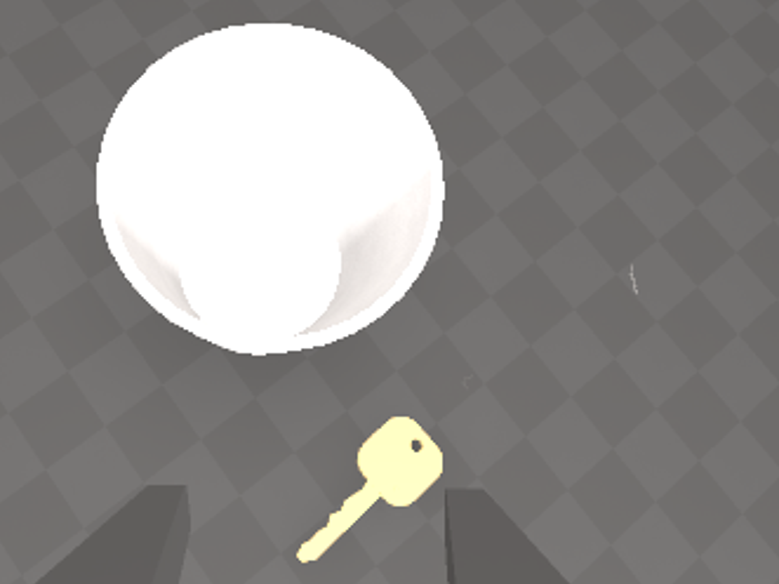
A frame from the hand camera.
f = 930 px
Measure the gap from the fingertips to the key at (384, 479).
a. 15.9cm
b. 7.6cm
a
Gripper needs to go left or right to reach the cup at (269, 187)?
a. left
b. right
a
hey which is nearer the gripper tips, the spot at pixel (438, 410) or the spot at pixel (634, 528)?
a. the spot at pixel (634, 528)
b. the spot at pixel (438, 410)
b
how much further forward from the jaw tips to the cup at (269, 187)
a. 36.5cm
b. 17.8cm
b
